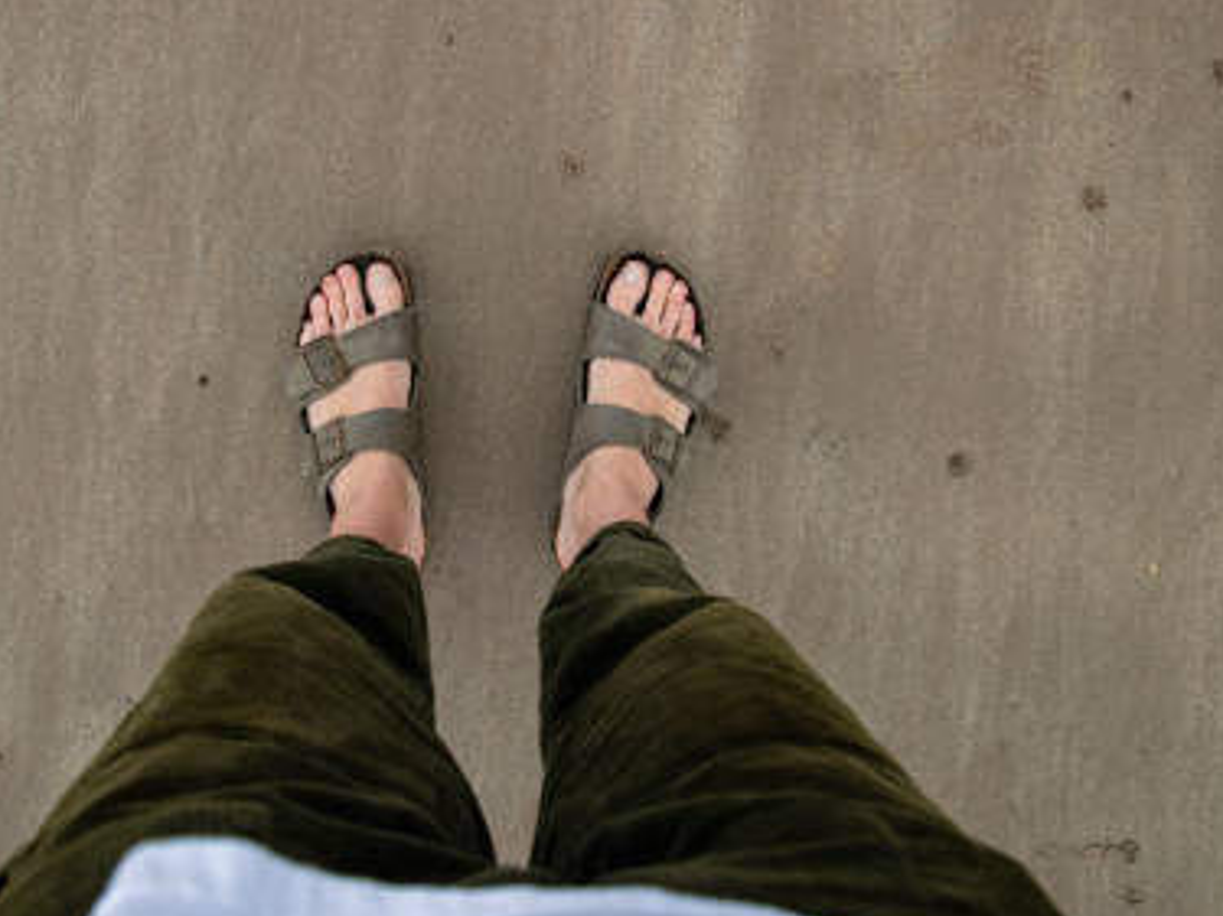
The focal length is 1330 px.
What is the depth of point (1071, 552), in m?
1.160
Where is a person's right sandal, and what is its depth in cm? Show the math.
Position in the image: (660, 366)
Edge pixels: (647, 516), (653, 255)
Apparent size = sqrt((653 - 647)^2 + (516 - 255)^2) = 261 px
Actual size ≈ 22.0 cm
Distance = focal length * actual size / apparent size = 1330 * 22.0 / 261 = 112.1 cm
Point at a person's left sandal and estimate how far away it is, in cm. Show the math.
Position in the image: (337, 369)
Edge pixels: (331, 516), (376, 252)
Apparent size = sqrt((376 - 331)^2 + (516 - 252)^2) = 268 px
Actual size ≈ 22.6 cm
Distance = focal length * actual size / apparent size = 1330 * 22.6 / 268 = 112.2 cm
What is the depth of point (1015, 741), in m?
1.163
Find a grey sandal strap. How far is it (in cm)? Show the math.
Position in the image: (650, 353)
Edge pixels: (588, 317), (715, 392)
Apparent size = sqrt((715 - 588)^2 + (392 - 317)^2) = 147 px
Actual size ≈ 12.4 cm
Distance = focal length * actual size / apparent size = 1330 * 12.4 / 147 = 112.2 cm
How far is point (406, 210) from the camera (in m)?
1.152
